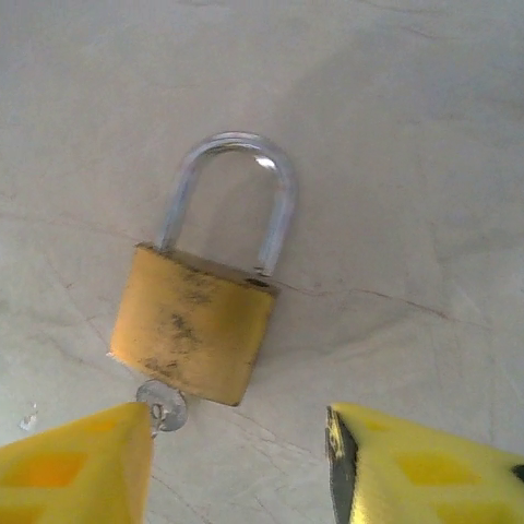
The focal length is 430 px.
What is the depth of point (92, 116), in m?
0.152
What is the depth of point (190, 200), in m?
0.146
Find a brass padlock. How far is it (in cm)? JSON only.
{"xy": [194, 313], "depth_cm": 13.0}
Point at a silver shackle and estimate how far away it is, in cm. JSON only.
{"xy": [272, 158], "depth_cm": 13.7}
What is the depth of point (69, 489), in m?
0.061
